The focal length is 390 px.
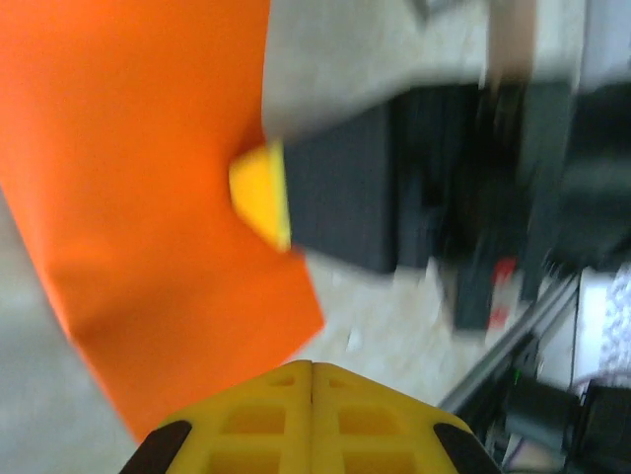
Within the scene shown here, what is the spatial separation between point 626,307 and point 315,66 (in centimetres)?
63.4

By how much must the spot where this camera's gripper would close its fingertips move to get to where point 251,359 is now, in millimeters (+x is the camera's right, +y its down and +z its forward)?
(-26, 18, 77)

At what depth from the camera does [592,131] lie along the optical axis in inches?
4.11

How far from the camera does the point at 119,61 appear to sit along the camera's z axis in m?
0.121

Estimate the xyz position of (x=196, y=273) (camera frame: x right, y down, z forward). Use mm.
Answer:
(-43, 12, 149)

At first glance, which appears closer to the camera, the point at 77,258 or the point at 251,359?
the point at 77,258

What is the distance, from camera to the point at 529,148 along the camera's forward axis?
3.36 inches

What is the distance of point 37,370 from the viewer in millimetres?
116

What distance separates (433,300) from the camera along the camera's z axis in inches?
11.11

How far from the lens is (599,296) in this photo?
0.590 metres

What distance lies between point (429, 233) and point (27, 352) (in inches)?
5.02

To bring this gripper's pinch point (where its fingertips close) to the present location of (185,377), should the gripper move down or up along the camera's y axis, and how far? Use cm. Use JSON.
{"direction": "down", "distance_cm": 1.9}

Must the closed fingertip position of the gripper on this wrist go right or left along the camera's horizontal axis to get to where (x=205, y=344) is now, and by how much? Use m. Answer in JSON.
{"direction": "left", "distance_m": 0.042}

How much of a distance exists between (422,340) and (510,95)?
0.218 m

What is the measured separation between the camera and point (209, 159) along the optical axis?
14.7 centimetres

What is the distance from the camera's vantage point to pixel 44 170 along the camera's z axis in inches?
4.38

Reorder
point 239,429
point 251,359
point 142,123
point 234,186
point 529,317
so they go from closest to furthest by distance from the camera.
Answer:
1. point 239,429
2. point 142,123
3. point 234,186
4. point 251,359
5. point 529,317

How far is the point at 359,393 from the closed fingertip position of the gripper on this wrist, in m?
0.021

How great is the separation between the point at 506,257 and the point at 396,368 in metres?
0.183

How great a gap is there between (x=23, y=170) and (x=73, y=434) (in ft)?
0.278

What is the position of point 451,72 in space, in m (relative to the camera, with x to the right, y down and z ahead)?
(0.097, -0.114, 0.262)

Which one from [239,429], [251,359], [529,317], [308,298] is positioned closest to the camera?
[239,429]

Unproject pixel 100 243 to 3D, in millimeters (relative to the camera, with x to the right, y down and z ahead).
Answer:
(-67, 1, 124)

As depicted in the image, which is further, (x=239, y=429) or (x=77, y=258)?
(x=77, y=258)

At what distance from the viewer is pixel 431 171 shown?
118 mm

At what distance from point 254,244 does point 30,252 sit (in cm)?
7.9

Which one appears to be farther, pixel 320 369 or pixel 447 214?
pixel 447 214
